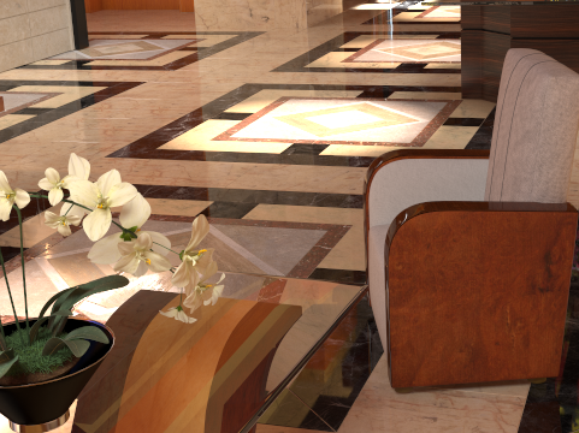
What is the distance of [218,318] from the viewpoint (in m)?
2.70

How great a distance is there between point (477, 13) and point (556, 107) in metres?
4.27

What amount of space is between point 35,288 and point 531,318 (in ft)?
6.88

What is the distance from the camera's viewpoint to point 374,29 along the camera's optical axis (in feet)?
36.0

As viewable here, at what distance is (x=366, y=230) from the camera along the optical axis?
377 cm

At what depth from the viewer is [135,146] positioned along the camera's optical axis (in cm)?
659

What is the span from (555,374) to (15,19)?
753 cm

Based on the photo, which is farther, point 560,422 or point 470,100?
point 470,100

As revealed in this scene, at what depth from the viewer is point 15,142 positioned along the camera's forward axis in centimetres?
686

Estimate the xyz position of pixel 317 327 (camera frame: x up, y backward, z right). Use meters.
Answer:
(-0.27, -2.60, 0.07)

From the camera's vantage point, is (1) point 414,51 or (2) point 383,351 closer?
(2) point 383,351

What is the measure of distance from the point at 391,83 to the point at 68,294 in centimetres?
604

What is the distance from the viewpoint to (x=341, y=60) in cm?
921

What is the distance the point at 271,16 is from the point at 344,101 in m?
4.13

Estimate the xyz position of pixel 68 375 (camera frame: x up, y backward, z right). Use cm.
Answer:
(-30, -207, -42)

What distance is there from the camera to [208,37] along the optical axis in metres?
11.0

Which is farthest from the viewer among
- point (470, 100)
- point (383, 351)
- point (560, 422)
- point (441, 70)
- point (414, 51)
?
point (414, 51)

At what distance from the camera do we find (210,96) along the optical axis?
797 centimetres

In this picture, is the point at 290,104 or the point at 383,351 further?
the point at 290,104

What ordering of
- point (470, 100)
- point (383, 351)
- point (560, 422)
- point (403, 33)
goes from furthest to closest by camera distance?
point (403, 33), point (470, 100), point (383, 351), point (560, 422)

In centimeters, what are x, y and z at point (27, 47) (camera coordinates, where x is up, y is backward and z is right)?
(156, -985, -242)

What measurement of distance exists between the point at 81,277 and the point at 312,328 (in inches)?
81.1

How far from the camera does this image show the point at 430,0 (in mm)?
6821
